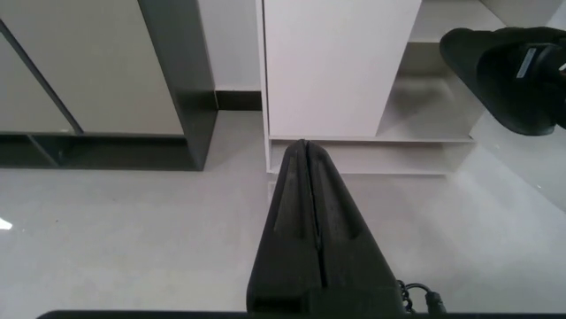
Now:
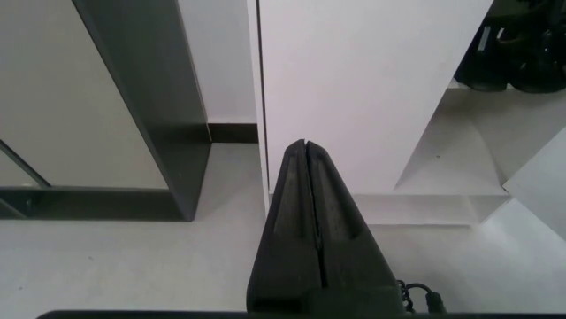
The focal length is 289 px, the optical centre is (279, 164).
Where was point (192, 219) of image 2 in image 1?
[202, 169]
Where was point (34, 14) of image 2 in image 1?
out of view
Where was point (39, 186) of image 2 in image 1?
[74, 132]
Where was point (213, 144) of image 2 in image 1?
[219, 111]
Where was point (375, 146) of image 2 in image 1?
[356, 91]
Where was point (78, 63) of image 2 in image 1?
[121, 13]
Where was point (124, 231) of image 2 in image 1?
[143, 179]
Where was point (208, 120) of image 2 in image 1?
[215, 88]
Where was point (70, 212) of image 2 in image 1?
[96, 162]
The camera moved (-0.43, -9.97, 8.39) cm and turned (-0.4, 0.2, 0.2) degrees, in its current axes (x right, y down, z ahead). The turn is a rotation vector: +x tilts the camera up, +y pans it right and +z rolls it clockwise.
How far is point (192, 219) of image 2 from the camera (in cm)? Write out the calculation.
In image 1: (202, 169)
Lens distortion: small
Without the rotation = (202, 169) rotated by (0.4, -0.2, -0.2) degrees = (201, 167)
Shift in y = 167 - 219 = -52 px
Pixels from centre = 167 - 164 = 3 px
Depth = (focal length · move down - pixels from centre · move ahead) / shift = (289 · (-9.97) - 3 · 8.39) / (-52) = (-2881.33 - 25.17) / (-52) = -2906.5 / (-52) = 55.9 cm
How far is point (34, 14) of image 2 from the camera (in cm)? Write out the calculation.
In image 1: out of view, so can't triangulate
Depth by eye ≈ 26.5 cm
